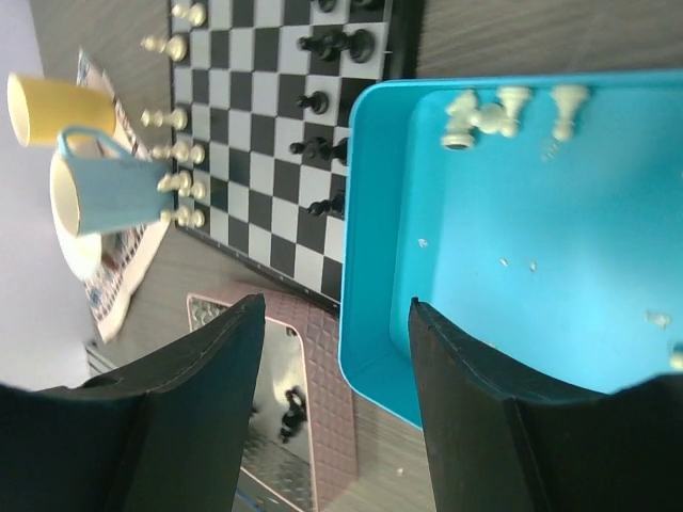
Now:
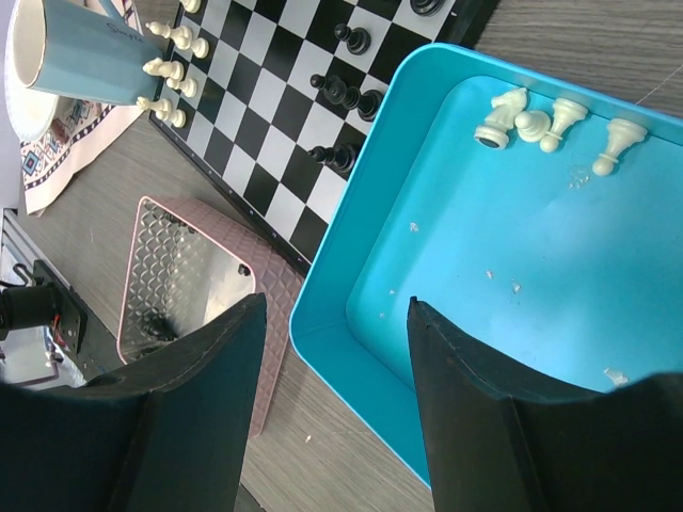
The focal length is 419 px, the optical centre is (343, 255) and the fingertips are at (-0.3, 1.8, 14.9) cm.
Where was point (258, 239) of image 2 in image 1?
[296, 299]
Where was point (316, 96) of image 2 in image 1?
[301, 160]
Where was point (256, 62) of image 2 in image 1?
[244, 149]
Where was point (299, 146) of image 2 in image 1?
[301, 207]
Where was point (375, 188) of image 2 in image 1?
[374, 219]
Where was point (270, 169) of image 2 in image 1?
[284, 234]
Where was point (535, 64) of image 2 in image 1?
[473, 65]
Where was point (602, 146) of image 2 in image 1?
[556, 115]
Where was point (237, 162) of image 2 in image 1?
[256, 238]
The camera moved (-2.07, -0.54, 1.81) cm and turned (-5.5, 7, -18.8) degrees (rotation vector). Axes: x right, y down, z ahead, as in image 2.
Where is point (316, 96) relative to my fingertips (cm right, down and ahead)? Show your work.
In image 1: (301, 160)
Lens distortion: small
With the camera's turn undone = (301, 160) rotated by (5.5, -7, 18.8) degrees = (289, 98)
Parallax in x = 289 - 316 = -27 px
Pixels from centre = 289 - 343 = -54 px
Depth = (focal length * move right - pixels from centre * move ahead) / parallax = (419 * (-2.07) - (-54) * 1.81) / (-27) = (-867.33 - (-97.74)) / (-27) = -769.59 / (-27) = 28.5 cm
Right of the camera = (x - centre x) * depth / focal length = (316 - 343) * 28.5 / 419 = -1.8 cm
Down from the camera = (y - centre y) * depth / focal length = (96 - 255) * 28.5 / 419 = -10.8 cm
From the fingertips = (right, down, depth) - fingertips = (-1.8, -10.8, 28.5) - (-0.3, 1.8, 14.9) = (-1.5, -12.6, 13.6) cm
Between the fingers? no
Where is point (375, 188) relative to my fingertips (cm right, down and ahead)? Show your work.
In image 1: (374, 219)
Lens distortion: small
With the camera's turn undone = (374, 219) rotated by (5.5, -7, 18.8) degrees = (340, 183)
Parallax in x = 340 - 375 = -35 px
Pixels from centre = 340 - 343 = -3 px
Depth = (focal length * move right - pixels from centre * move ahead) / parallax = (419 * (-2.07) - (-3) * 1.81) / (-35) = (-867.33 - (-5.43)) / (-35) = -861.9 / (-35) = 24.6 cm
Right of the camera = (x - centre x) * depth / focal length = (375 - 343) * 24.6 / 419 = 1.9 cm
Down from the camera = (y - centre y) * depth / focal length = (188 - 255) * 24.6 / 419 = -3.9 cm
From the fingertips = (right, down, depth) - fingertips = (1.9, -3.9, 24.6) - (-0.3, 1.8, 14.9) = (2.2, -5.7, 9.7) cm
Between the fingers? no
